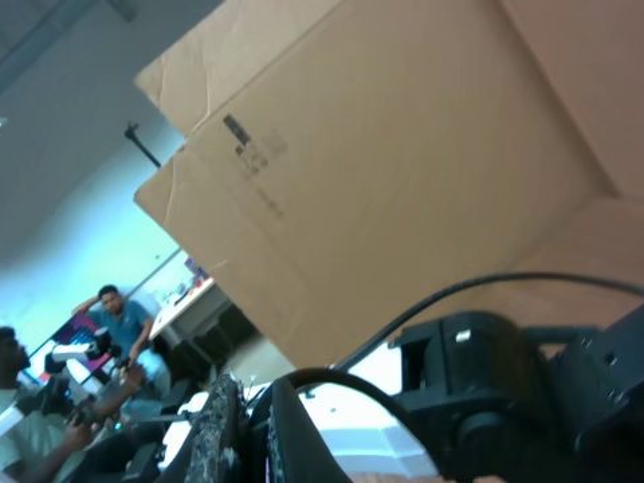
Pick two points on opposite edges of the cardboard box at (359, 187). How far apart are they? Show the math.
Actual size ≈ 74.7 cm
Opposite edges: (228, 293), (526, 53)
Size in pixels = √((526 - 228)² + (293 - 53)²) = 383 px
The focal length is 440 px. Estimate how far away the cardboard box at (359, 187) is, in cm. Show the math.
Depth = focal length · actual size / size in pixels = 440 · 74.7 / 383 = 85.8 cm
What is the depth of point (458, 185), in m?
0.907
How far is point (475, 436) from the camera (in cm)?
20.4
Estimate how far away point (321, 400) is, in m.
0.263
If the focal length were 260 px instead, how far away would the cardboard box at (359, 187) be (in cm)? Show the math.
Depth = focal length · actual size / size in pixels = 260 · 74.7 / 383 = 50.7 cm
